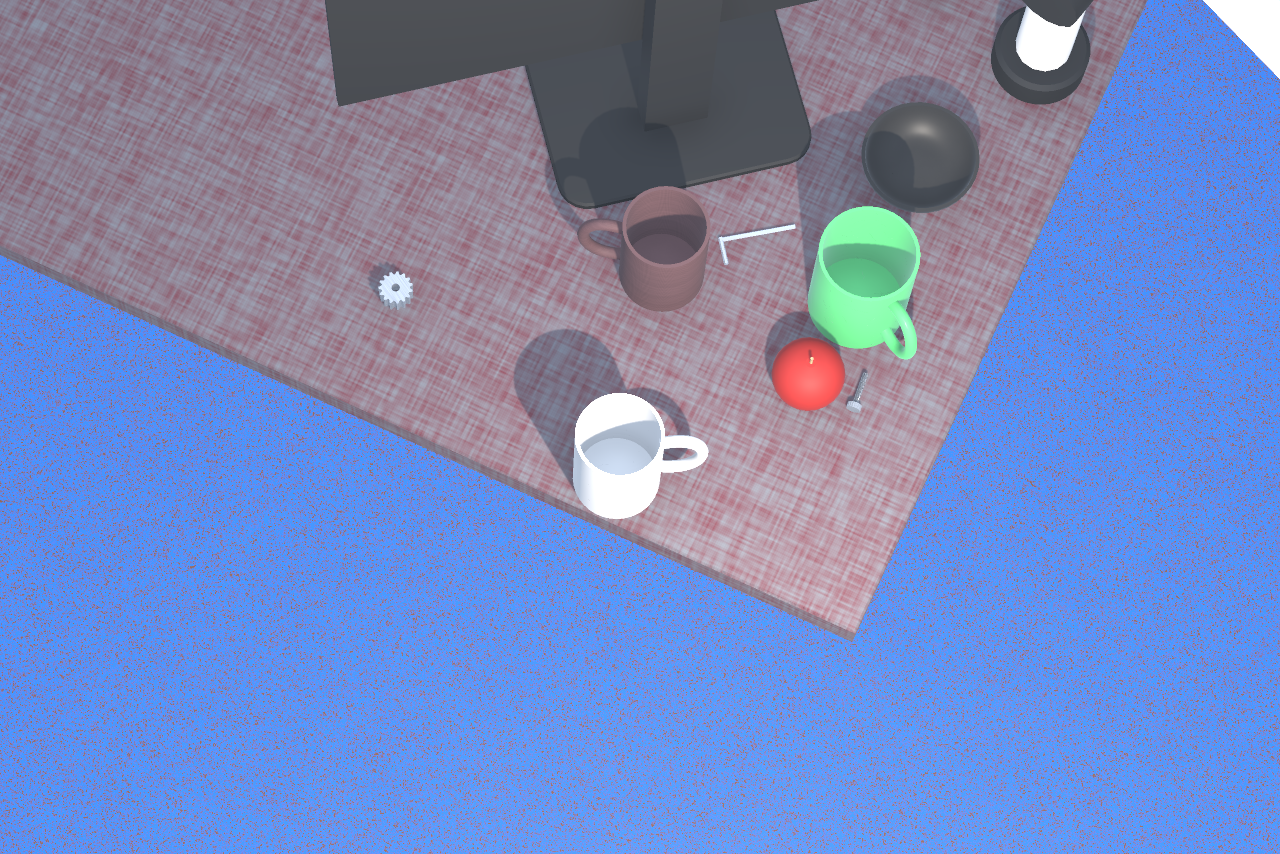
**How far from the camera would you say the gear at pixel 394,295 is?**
2.84 m

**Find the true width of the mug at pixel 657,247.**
0.08 m

